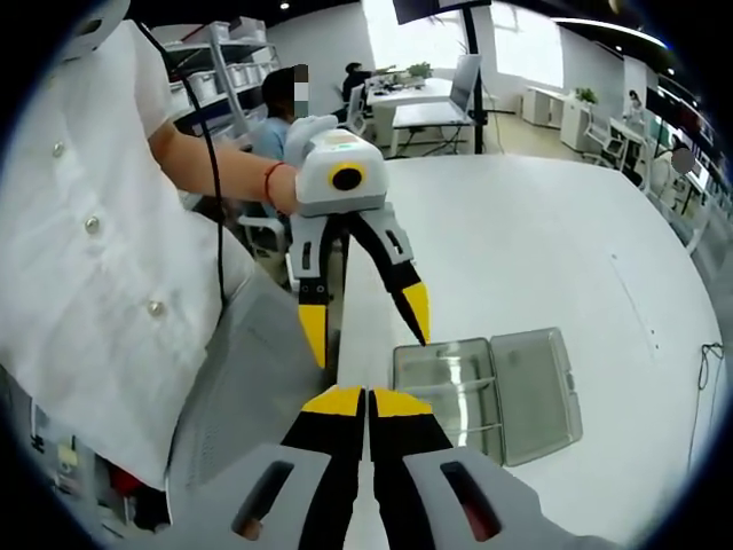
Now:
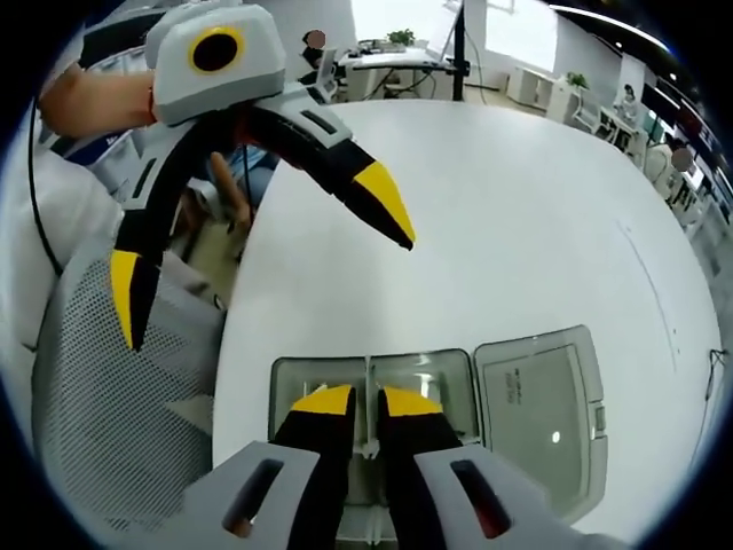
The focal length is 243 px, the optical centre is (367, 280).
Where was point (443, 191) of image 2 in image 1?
[473, 246]
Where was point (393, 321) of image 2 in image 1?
[447, 330]
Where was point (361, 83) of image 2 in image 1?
[387, 118]
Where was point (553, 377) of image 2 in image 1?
[539, 357]
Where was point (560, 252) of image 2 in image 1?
[552, 282]
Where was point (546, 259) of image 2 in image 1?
[541, 288]
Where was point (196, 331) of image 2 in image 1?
hidden
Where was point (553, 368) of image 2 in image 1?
[539, 352]
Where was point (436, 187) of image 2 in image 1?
[468, 242]
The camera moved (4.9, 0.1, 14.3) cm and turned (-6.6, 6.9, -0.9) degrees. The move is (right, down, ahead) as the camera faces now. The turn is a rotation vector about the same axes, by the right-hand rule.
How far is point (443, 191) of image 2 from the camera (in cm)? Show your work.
Match in image 1: (473, 246)
Lens distortion: too large to triangulate
Depth by eye ≈ 26.8 cm
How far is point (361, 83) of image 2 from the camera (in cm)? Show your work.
Match in image 1: (387, 118)
Lens distortion: too large to triangulate
Depth by eye ≈ 180.4 cm
